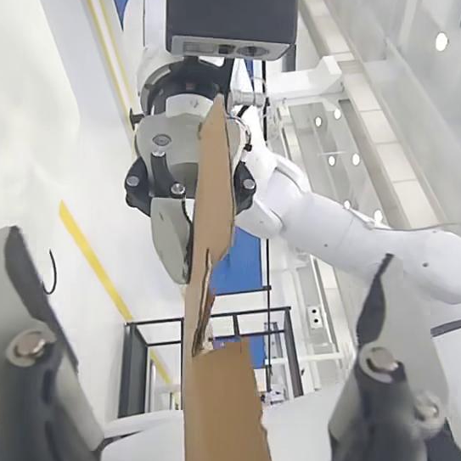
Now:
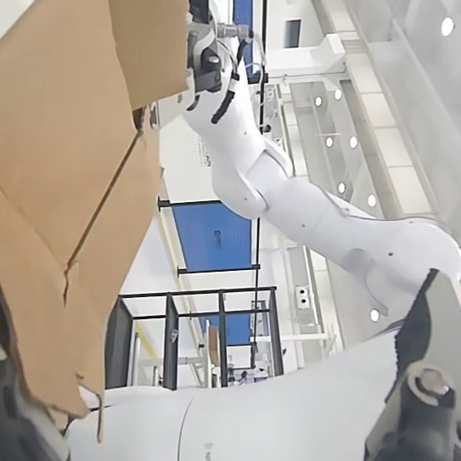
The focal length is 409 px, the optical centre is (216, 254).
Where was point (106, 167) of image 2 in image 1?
moved
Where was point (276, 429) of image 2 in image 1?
[312, 446]
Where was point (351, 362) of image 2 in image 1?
hidden
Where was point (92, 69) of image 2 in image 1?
moved
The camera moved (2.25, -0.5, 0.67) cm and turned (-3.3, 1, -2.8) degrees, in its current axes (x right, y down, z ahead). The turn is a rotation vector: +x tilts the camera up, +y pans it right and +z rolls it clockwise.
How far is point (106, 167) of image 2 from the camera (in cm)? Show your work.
Same point in image 1: it moved, so can't triangulate
Depth by eye ≈ 16.2 cm
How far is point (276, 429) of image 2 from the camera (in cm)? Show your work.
Same point in image 1: (312, 446)
Lens distortion: small
Corrected for the turn = (312, 446) rotated by (3.3, -1, 2.8) degrees = (294, 421)
Disparity in x = 294 - 276 = 18 px
Pixels from centre = 294 - 216 = 78 px
Depth = (focal length * move right - pixels from centre * move ahead) / disparity = (409 * 2.25 - 78 * 0.67) / 18 = (920.25 - 52.26) / 18 = 867.99 / 18 = 48.2 cm
